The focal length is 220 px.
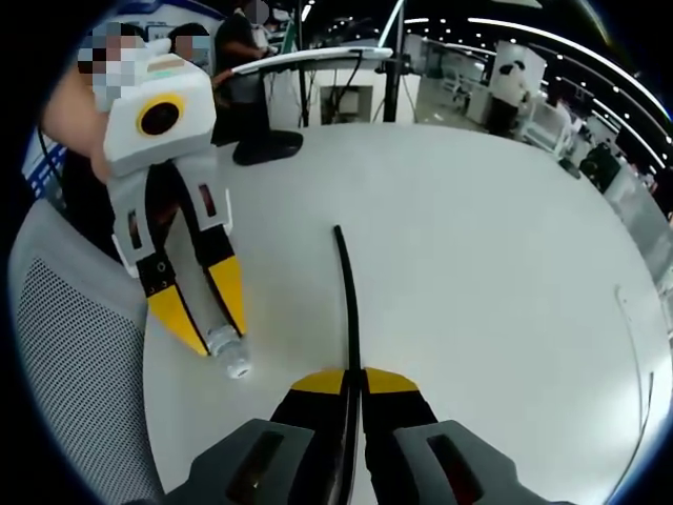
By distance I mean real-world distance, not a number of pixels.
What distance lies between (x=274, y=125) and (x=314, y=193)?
1.545 meters

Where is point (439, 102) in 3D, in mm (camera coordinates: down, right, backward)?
(-2920, 1710, -3064)

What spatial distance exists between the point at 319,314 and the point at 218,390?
0.291 feet

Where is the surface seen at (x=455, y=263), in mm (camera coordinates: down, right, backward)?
(2, 92, -171)

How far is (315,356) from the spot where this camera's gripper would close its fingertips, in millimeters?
23

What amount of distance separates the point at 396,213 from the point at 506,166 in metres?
0.291

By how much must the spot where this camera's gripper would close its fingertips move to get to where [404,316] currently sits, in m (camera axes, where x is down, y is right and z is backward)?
(-0.024, 0.036, -0.019)

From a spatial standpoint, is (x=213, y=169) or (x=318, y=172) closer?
(x=213, y=169)

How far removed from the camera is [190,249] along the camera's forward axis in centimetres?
17.5

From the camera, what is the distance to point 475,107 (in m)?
2.451

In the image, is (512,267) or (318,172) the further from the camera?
(318,172)

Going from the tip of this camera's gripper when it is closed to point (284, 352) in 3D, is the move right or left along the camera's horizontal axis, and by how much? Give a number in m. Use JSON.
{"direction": "left", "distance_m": 0.043}

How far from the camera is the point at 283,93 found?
1151 mm

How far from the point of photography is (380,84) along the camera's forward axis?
1185 mm

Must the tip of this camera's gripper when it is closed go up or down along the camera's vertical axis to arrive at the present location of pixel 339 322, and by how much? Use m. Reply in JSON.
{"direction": "up", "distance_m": 0.022}

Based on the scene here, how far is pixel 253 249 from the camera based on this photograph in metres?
0.176

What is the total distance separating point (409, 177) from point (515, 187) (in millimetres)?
190

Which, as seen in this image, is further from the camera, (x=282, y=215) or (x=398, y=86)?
(x=398, y=86)

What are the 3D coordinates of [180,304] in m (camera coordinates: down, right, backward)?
(0.026, -0.098, -0.103)

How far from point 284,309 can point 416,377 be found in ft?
0.321

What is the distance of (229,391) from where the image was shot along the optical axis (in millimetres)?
109

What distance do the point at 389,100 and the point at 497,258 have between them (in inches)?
18.37

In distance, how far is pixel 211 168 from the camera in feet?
0.413

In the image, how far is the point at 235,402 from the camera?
4.15 inches

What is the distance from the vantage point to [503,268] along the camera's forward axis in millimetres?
168

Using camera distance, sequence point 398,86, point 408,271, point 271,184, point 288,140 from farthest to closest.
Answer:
1. point 398,86
2. point 288,140
3. point 271,184
4. point 408,271

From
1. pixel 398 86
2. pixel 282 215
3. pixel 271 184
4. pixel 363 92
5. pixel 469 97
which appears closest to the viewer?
pixel 282 215
